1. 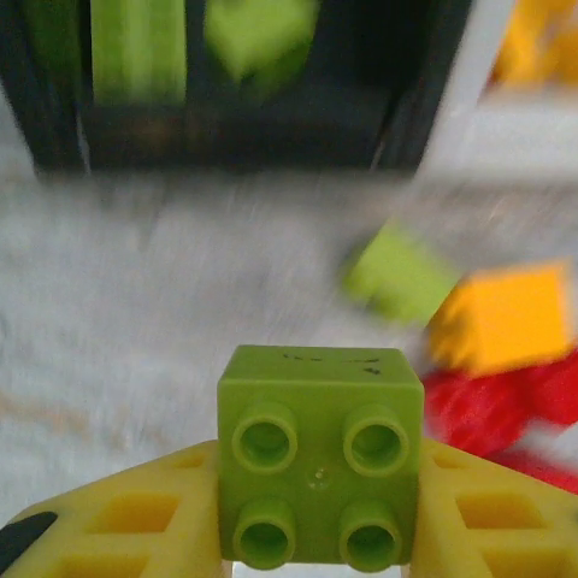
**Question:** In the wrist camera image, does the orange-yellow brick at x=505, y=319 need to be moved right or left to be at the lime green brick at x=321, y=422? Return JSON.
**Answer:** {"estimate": "left"}

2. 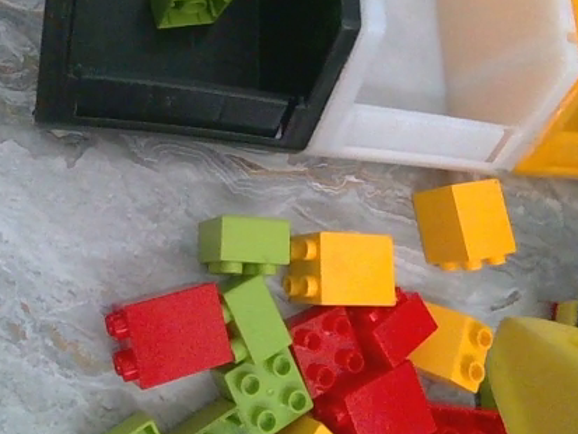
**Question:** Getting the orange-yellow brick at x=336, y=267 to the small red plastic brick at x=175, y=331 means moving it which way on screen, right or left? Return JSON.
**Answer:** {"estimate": "left"}

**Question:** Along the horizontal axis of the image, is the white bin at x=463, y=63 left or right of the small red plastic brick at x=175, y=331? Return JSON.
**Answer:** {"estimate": "right"}

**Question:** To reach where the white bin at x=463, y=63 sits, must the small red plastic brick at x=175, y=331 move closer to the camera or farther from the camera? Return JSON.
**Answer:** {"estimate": "farther"}

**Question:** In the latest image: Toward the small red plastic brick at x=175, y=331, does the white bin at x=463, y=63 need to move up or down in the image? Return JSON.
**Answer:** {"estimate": "down"}

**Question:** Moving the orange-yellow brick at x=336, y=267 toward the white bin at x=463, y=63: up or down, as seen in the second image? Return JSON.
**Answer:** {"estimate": "up"}

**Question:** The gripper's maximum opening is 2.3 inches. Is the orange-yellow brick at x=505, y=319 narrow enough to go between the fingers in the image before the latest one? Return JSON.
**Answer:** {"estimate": true}

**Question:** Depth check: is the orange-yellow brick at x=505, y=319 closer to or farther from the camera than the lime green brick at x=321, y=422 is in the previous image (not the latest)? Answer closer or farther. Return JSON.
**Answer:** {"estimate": "farther"}

